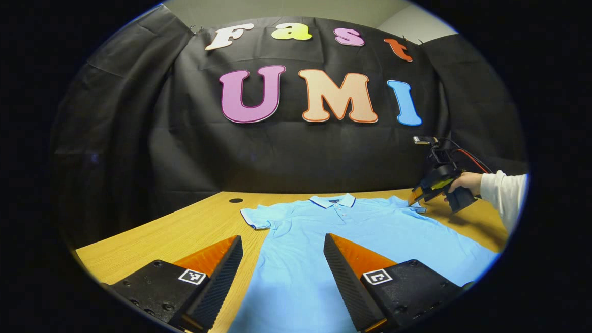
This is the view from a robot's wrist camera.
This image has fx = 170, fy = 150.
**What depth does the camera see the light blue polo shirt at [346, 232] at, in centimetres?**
29.0 centimetres.

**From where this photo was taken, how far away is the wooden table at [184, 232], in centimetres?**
26.2 centimetres.

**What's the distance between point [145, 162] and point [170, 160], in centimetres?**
18.0 centimetres.

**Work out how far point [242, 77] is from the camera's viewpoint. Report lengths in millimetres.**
624 millimetres.

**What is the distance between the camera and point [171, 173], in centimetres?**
60.2 centimetres.

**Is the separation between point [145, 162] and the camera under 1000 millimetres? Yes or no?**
Yes.

